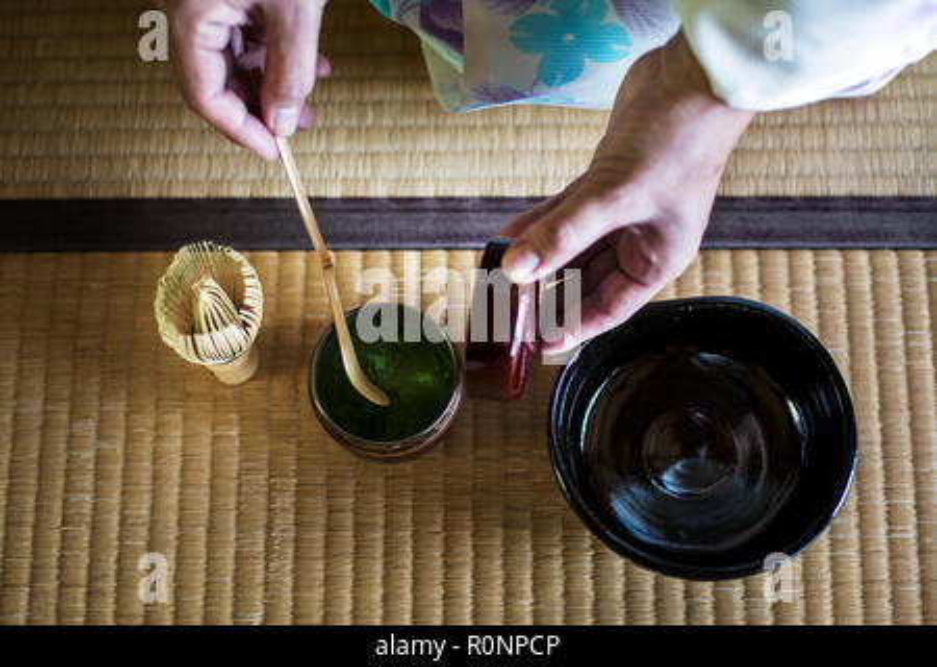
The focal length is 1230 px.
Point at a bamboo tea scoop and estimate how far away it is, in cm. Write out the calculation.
Position in the image: (330, 284)
Edge pixels: (280, 138), (375, 403)
Span in pixels = √((375 − 280)² + (403 − 138)²) = 282 px
Actual span ≈ 12.5 cm
Depth = focal length × actual span ÷ span in pixels = 1230 × 12.5 ÷ 282 = 54.5 cm
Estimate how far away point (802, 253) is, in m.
0.603
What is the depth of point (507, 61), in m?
0.586
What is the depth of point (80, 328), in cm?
59.7
